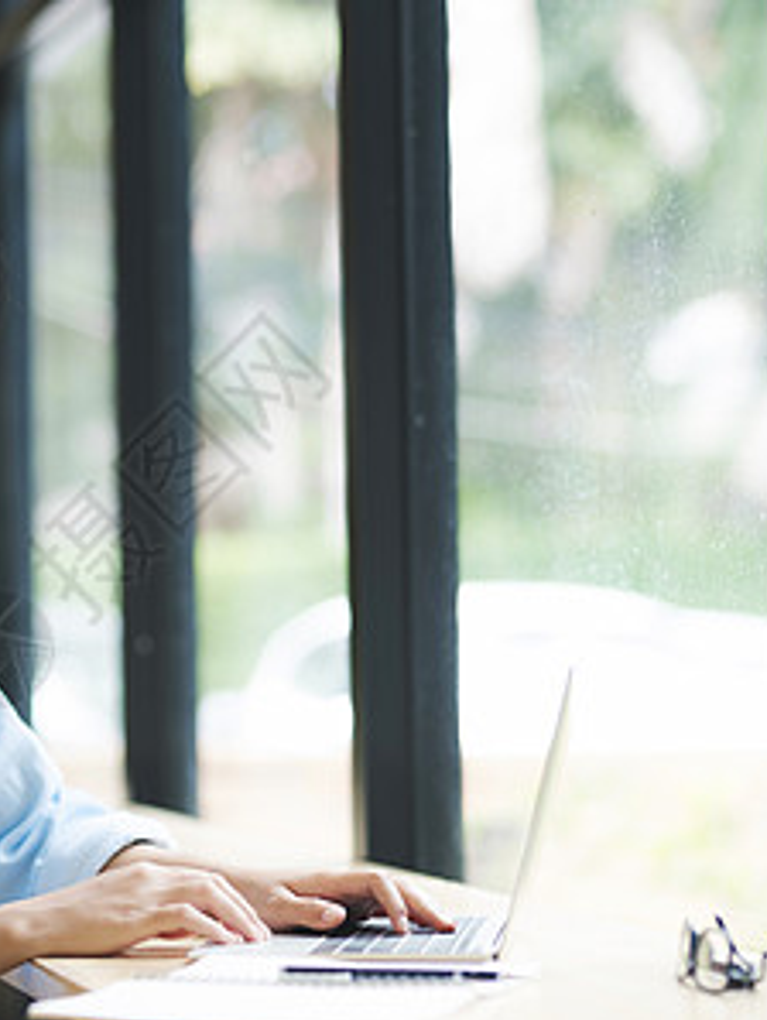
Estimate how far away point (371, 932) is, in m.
1.650
